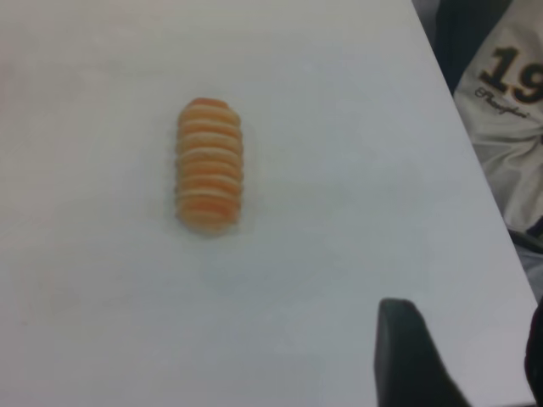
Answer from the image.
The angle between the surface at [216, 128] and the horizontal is 11 degrees.
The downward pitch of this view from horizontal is 58 degrees.
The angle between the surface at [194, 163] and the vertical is 72 degrees.
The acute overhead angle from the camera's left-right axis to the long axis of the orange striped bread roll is 88 degrees.
